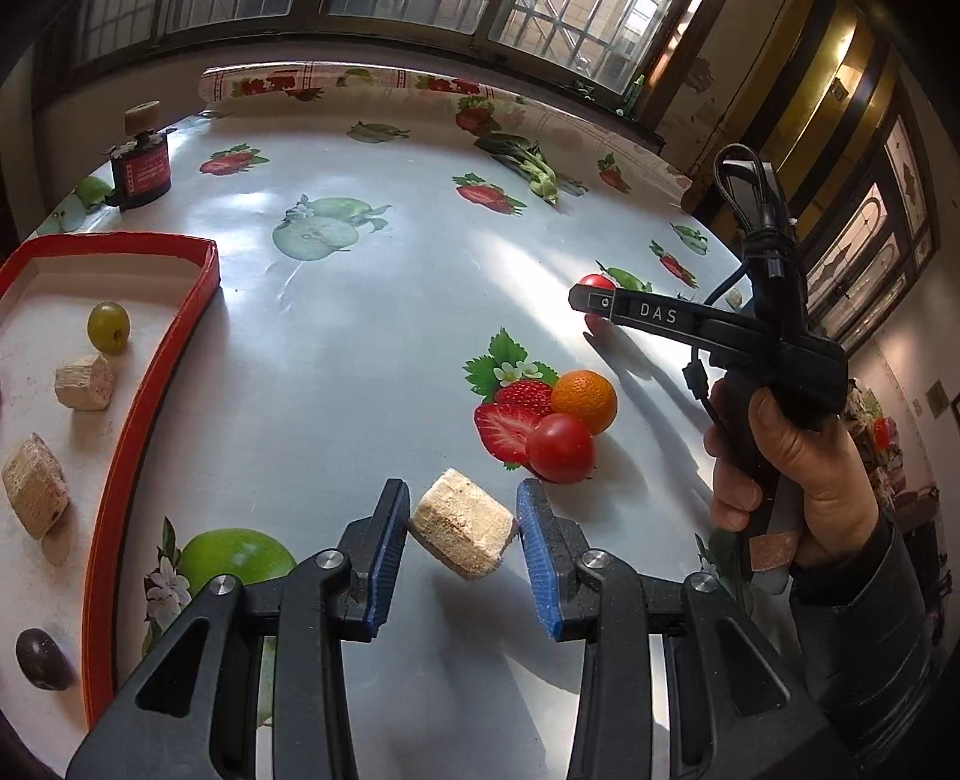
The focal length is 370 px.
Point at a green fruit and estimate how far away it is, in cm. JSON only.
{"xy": [245, 554], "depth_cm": 11.2}
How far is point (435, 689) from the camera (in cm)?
10.4
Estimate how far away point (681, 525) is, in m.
0.179
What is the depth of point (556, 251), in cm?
30.6
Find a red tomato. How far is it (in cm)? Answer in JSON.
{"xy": [561, 453], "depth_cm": 15.5}
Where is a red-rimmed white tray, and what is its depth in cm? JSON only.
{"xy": [165, 277], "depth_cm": 15.9}
